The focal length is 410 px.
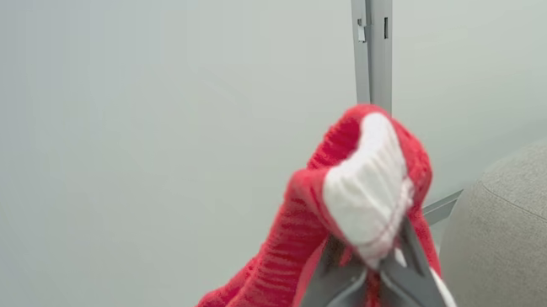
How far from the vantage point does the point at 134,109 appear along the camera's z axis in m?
0.567

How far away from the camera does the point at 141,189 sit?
23.54 inches

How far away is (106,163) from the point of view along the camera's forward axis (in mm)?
570

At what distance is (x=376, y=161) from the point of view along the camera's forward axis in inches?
3.13

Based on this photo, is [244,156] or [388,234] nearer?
[388,234]

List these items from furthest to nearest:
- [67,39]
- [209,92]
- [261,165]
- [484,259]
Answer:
[261,165], [209,92], [67,39], [484,259]

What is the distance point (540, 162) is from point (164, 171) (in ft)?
1.635

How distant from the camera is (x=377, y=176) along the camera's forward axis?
0.257ft

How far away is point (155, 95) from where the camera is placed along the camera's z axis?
0.573 metres

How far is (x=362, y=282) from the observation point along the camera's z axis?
3.07 inches

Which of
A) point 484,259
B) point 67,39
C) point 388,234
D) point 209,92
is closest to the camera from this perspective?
point 388,234

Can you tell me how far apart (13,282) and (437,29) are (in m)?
0.761

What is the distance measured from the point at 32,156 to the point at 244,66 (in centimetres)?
27.8

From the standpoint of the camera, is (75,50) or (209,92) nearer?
(75,50)

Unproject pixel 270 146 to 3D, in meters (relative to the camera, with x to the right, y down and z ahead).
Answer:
(-0.003, -0.009, 0.668)

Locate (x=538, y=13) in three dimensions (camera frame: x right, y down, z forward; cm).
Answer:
(59.9, -32.6, 87.3)

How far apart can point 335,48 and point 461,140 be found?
408 millimetres

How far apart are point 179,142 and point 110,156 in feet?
0.278

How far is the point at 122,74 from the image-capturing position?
550 mm

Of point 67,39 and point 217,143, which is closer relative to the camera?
point 67,39

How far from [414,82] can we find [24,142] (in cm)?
60.6

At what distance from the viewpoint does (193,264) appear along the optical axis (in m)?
0.666

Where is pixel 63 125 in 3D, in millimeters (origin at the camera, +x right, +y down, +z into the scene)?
(-238, -30, 537)
